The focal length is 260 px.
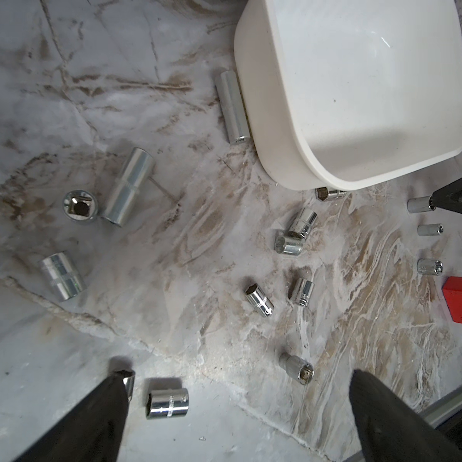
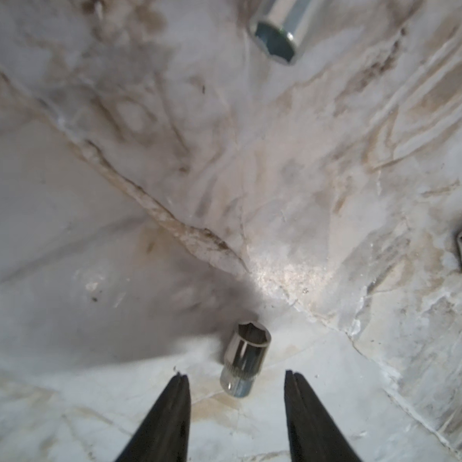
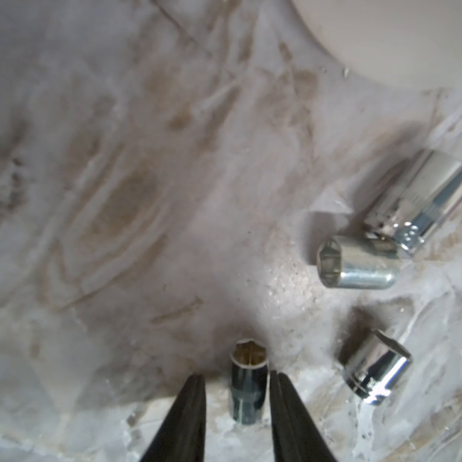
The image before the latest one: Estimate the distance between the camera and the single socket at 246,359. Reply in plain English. 0.098m, roughly.
